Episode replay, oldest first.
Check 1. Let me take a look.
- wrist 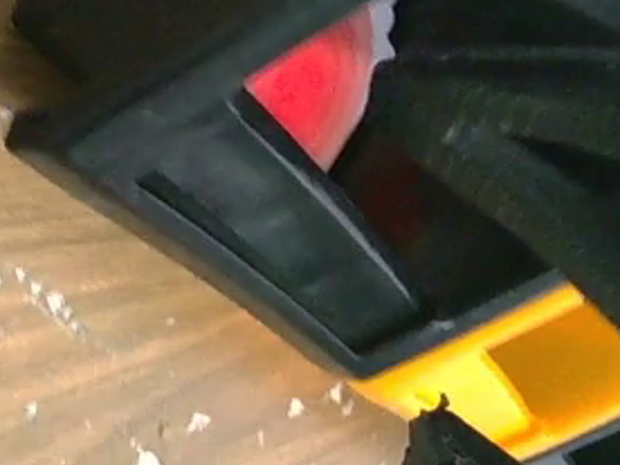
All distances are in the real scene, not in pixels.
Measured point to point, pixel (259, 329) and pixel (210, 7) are 126 mm apart.
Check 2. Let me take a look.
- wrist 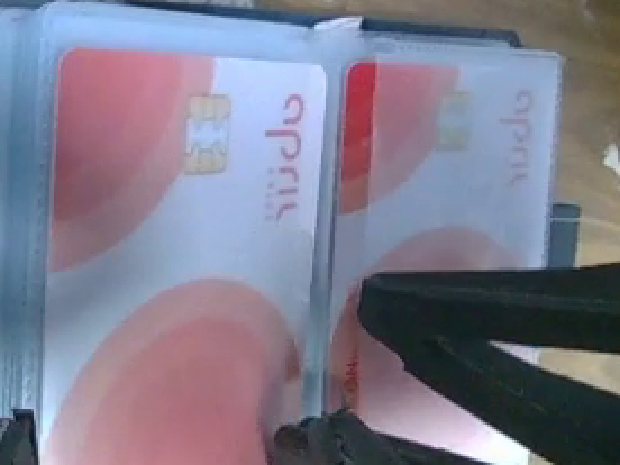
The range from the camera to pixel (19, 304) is 102 mm.
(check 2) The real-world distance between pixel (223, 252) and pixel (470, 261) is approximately 69 mm.
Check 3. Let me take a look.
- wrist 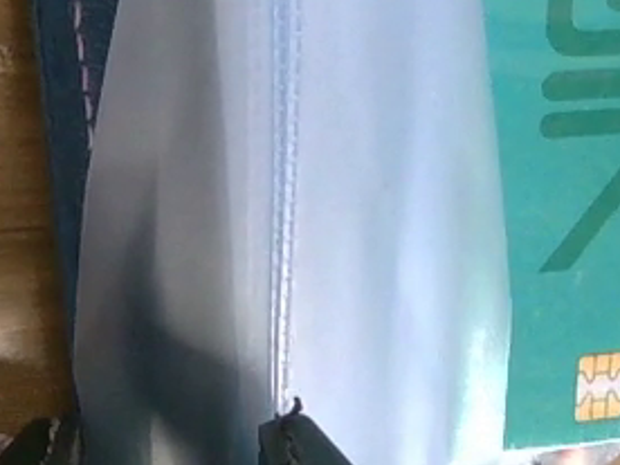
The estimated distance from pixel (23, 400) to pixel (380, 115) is 50 mm.
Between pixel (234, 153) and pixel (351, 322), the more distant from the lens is pixel (351, 322).
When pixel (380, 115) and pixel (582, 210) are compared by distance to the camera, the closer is pixel (380, 115).
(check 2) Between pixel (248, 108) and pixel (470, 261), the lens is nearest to pixel (248, 108).
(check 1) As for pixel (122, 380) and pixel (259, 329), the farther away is pixel (259, 329).
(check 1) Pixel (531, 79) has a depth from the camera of 139 mm.
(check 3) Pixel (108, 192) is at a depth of 87 mm.
